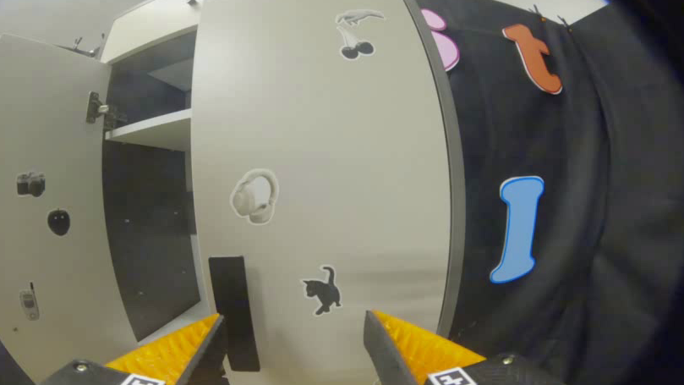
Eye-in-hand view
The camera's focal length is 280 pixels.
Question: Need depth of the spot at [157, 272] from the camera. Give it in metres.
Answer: 0.447 m.

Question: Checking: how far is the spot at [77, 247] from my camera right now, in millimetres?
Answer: 249 mm.

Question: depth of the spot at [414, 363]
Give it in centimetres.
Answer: 9.3 cm.

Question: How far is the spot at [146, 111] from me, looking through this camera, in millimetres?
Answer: 436 mm.

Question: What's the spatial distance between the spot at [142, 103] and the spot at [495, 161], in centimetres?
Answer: 78.4 cm.

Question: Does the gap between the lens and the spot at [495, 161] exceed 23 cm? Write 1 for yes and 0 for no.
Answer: 1

